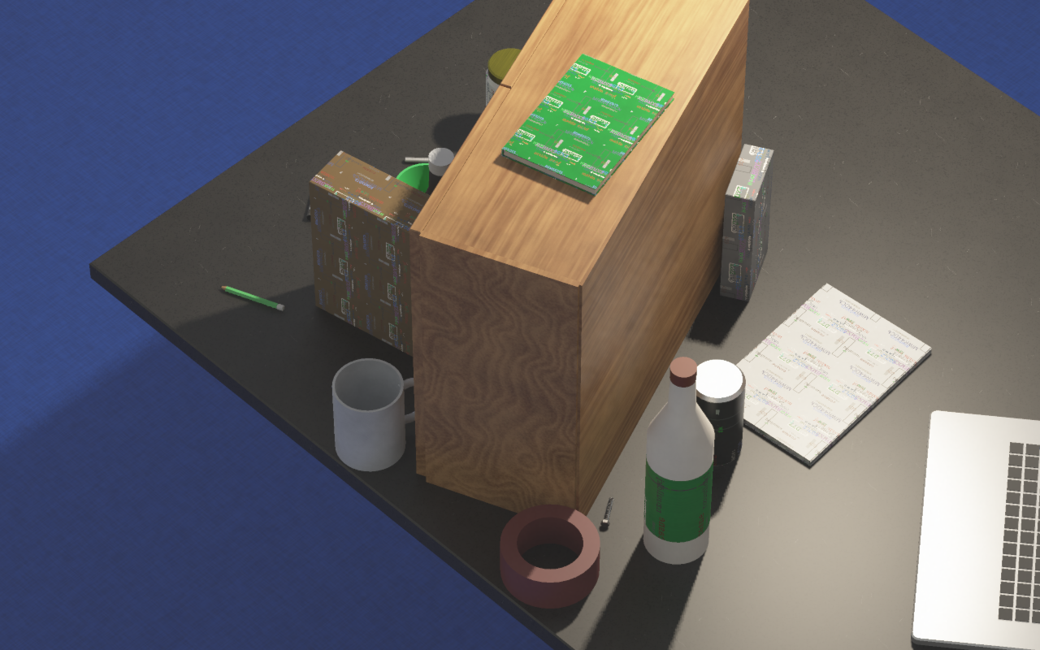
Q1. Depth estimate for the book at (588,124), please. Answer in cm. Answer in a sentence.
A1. The distance between the camera and the book at (588,124) comes out to 460 cm.

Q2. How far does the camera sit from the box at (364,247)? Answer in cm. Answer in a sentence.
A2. Measured from the camera, the box at (364,247) is 486 cm away.

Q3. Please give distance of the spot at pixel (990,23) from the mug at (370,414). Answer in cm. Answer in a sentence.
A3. The straight-line distance between the spot at pixel (990,23) and the mug at (370,414) is 219 cm.

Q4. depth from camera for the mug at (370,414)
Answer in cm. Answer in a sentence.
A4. From where the picture was taken, the mug at (370,414) is about 475 cm away.

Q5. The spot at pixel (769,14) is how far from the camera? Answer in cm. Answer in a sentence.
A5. In this image, the depth of the spot at pixel (769,14) is roughly 534 cm.

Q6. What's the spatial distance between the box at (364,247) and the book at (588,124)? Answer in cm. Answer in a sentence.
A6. distance from the box at (364,247) to the book at (588,124) is roughly 39 cm

